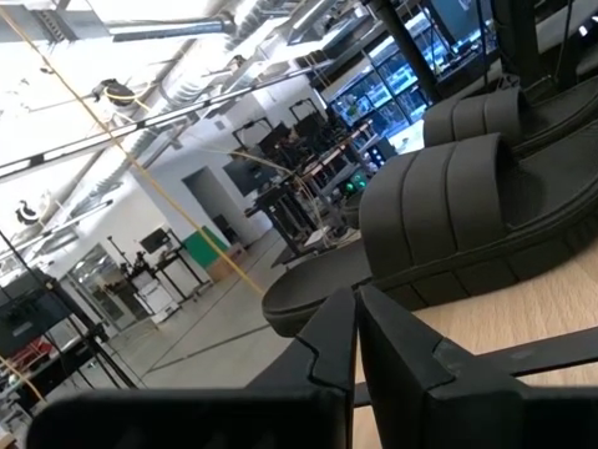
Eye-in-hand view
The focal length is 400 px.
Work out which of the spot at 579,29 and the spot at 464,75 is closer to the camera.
the spot at 579,29
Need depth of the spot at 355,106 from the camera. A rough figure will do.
16 feet
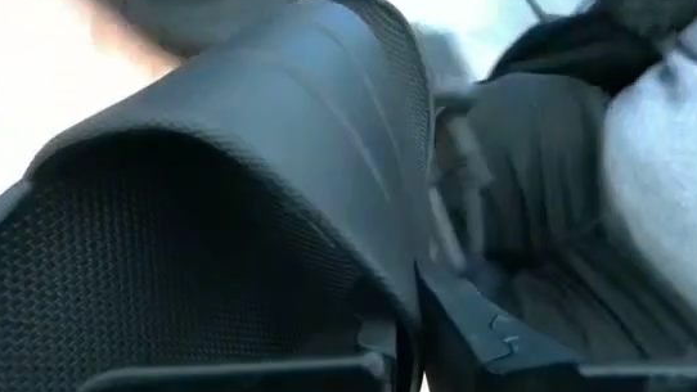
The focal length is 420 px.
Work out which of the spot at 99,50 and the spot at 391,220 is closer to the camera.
the spot at 391,220
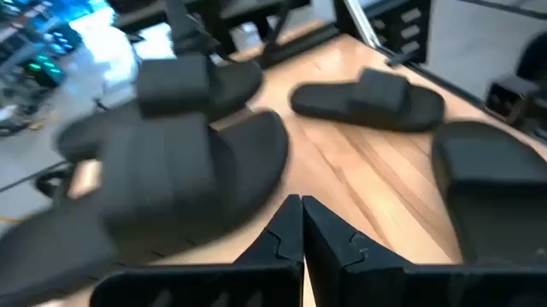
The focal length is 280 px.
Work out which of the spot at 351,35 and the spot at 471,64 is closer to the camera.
the spot at 351,35
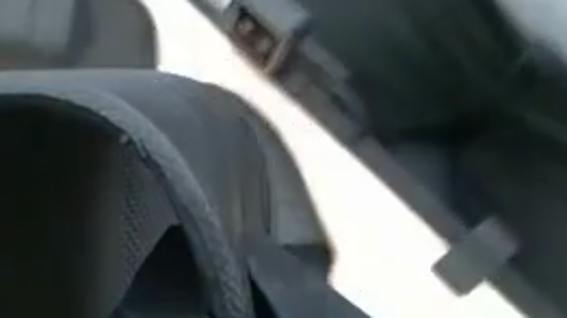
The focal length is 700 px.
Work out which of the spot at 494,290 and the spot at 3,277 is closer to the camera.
the spot at 3,277
